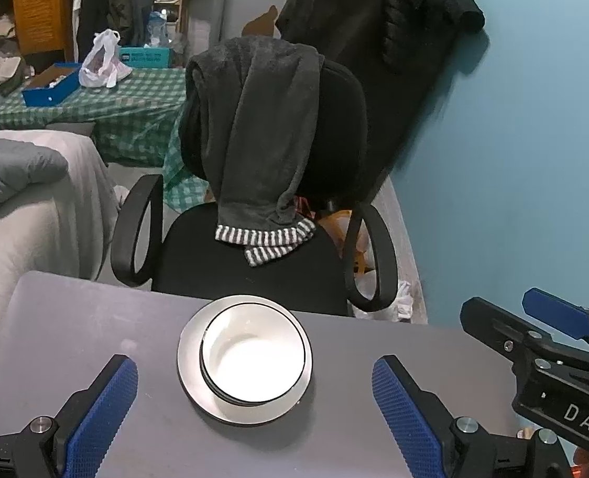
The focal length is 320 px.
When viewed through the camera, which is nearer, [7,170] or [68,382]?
[68,382]

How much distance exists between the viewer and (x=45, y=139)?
790 mm

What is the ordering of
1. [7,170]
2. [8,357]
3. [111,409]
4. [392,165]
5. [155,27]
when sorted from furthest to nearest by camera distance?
[155,27], [392,165], [7,170], [8,357], [111,409]

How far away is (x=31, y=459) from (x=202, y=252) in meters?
0.669

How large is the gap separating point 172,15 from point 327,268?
1.657 meters

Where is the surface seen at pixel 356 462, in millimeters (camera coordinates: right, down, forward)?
(92, 288, 343)

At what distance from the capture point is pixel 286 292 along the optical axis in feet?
2.307

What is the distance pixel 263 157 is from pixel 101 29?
145.7 centimetres

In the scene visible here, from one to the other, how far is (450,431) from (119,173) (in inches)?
60.26

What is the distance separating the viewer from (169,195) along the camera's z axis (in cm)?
129.9

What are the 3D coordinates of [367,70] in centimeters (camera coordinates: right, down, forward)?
(21.6, -47.3, 80.3)

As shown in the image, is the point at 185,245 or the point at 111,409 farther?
the point at 185,245

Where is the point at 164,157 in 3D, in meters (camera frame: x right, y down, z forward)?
(-0.577, -0.380, 1.343)

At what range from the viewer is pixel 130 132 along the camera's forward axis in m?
1.216

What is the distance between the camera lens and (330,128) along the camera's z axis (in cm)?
67.0

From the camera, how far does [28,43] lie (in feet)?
3.726

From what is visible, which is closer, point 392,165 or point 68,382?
point 68,382

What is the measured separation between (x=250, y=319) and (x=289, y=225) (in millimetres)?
431

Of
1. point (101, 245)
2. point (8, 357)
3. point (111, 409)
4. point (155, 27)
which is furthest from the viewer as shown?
point (155, 27)

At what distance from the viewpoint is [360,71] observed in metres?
0.806

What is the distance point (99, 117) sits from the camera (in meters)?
1.101

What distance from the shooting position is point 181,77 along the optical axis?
4.408ft

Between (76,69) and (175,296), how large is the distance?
1395mm
